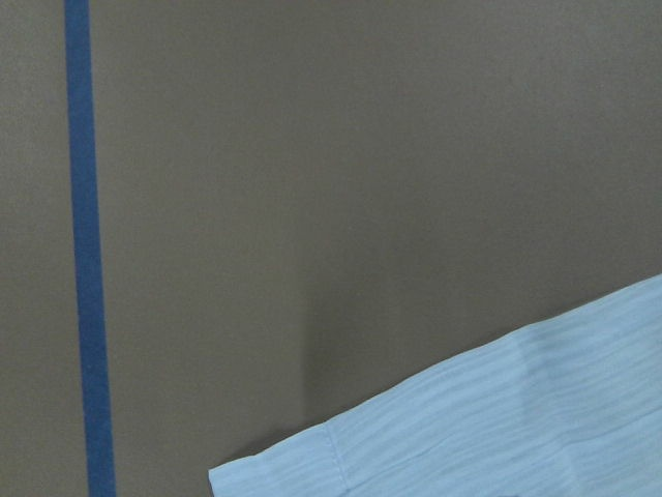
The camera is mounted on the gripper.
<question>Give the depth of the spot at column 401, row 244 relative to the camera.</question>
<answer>19.3 cm.</answer>
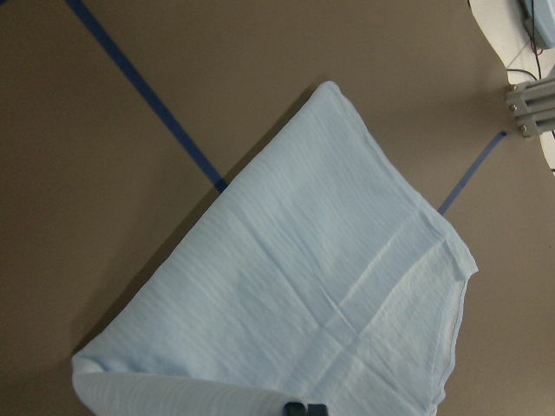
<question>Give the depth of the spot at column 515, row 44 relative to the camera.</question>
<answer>72.9 cm.</answer>
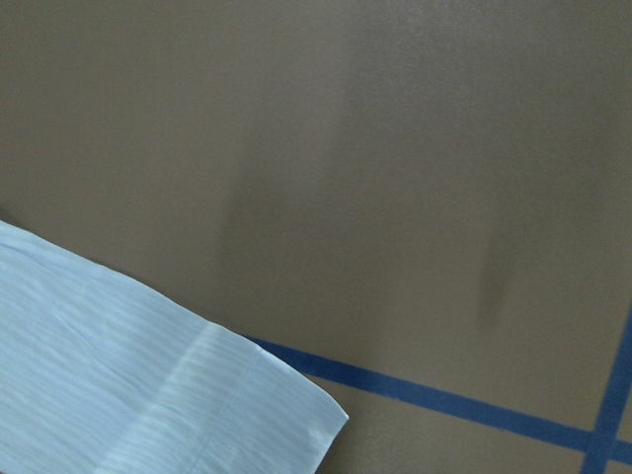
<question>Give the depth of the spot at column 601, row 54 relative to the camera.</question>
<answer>19.7 cm.</answer>
